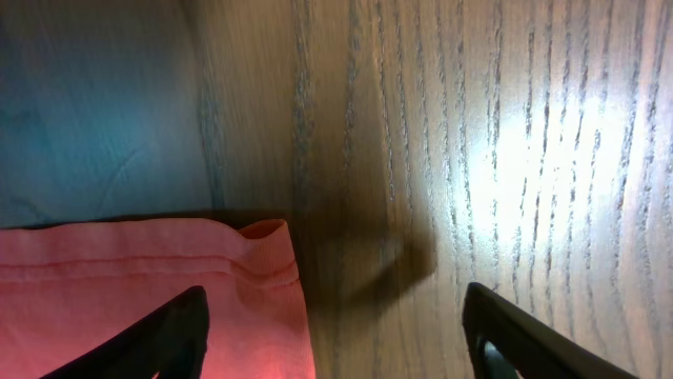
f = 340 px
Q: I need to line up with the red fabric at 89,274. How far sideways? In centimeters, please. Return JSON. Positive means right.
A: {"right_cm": -8}
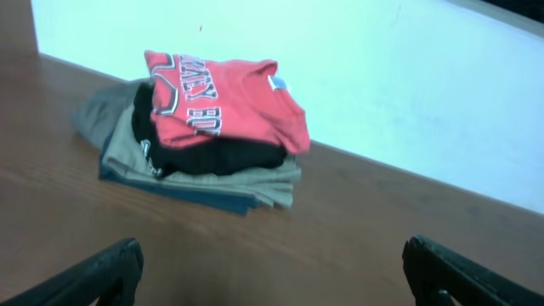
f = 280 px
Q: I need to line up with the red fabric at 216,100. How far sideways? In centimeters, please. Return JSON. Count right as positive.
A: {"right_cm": -8}
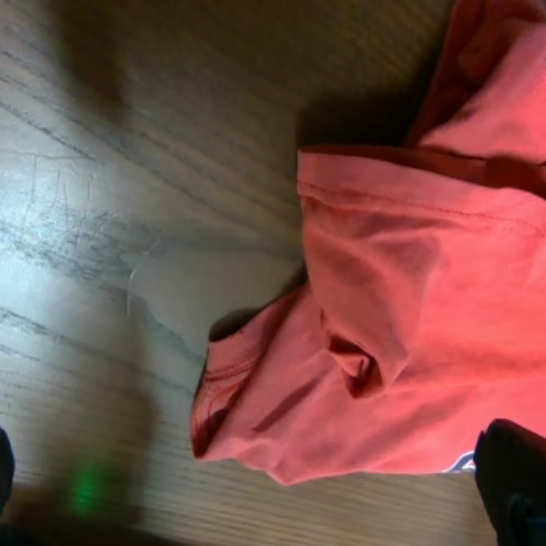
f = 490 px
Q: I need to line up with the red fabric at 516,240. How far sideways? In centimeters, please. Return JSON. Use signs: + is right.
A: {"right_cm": 11}
